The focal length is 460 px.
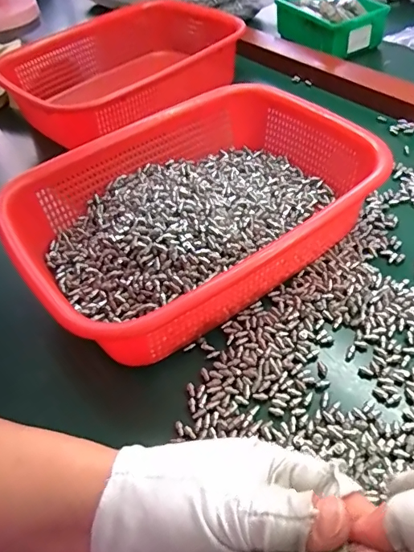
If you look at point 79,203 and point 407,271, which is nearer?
point 407,271

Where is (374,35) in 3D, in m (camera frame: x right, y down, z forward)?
(0.232, -0.334, 0.625)

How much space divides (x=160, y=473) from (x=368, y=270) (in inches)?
9.37

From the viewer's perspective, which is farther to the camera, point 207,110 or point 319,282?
point 207,110

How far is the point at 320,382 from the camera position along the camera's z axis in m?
0.32

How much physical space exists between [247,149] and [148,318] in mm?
279

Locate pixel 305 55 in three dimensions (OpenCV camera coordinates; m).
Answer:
(0.143, -0.321, 0.659)

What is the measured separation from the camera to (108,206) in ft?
1.35

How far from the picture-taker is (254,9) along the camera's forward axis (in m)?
0.75

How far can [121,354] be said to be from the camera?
0.970 feet

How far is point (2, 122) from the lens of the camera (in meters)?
0.61

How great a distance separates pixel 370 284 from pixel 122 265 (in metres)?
0.19

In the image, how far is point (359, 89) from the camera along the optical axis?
1.924 ft

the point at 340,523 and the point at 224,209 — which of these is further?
the point at 224,209

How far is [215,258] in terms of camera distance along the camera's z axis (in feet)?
1.16

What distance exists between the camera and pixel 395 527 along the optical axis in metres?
0.17

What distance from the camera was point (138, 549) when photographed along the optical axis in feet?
0.66

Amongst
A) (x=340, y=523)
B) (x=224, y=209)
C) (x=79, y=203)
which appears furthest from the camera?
(x=79, y=203)

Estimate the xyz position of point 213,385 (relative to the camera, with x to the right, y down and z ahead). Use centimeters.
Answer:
(0.5, 7.4, 32.0)

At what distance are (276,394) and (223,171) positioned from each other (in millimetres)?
231

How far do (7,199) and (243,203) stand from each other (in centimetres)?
19.3

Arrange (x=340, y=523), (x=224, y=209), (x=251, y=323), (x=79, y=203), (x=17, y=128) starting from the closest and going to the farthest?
(x=340, y=523)
(x=251, y=323)
(x=224, y=209)
(x=79, y=203)
(x=17, y=128)

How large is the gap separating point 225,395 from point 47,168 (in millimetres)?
240
